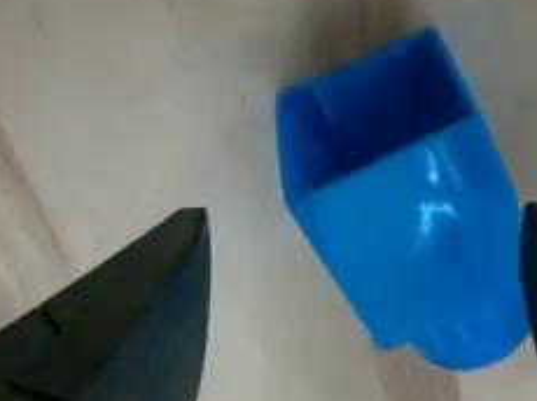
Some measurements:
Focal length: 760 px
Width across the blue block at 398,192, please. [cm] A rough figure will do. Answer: Roughly 3 cm.
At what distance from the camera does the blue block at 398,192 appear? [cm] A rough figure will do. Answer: Roughly 11 cm.
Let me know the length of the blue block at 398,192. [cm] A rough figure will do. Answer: Roughly 6 cm.
